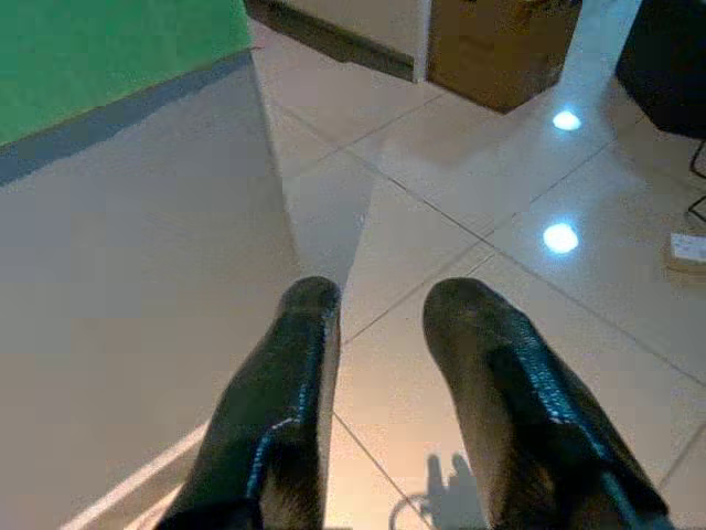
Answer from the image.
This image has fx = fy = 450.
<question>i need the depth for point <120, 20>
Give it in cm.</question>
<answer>about 32.9 centimeters</answer>
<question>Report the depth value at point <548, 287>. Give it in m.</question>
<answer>about 0.916 meters</answer>
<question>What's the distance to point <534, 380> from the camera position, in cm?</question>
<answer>about 6.5 centimeters</answer>
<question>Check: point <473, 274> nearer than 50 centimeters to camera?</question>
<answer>no</answer>
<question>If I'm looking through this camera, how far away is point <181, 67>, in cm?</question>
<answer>about 37.9 centimeters</answer>
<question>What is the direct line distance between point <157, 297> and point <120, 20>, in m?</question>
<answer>about 0.281 meters</answer>
